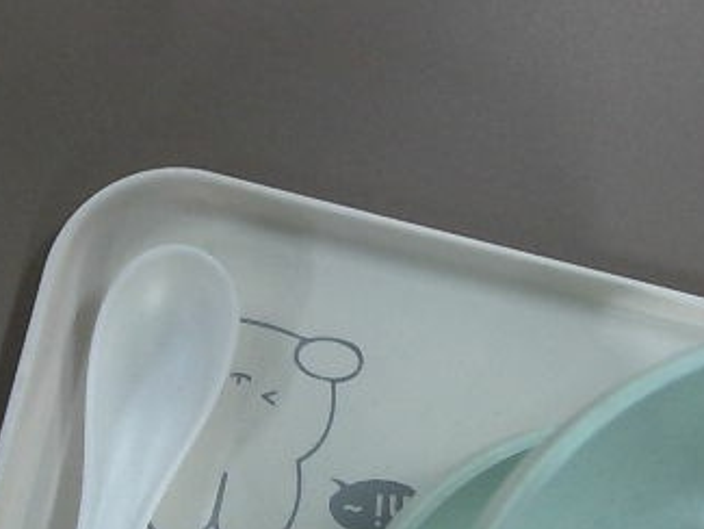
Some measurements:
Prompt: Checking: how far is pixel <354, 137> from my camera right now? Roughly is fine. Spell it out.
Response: Twenty-nine centimetres.

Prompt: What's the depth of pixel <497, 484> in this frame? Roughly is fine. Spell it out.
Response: Twenty-five centimetres.

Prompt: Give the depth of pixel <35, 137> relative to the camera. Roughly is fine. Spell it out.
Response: Twenty-seven centimetres.

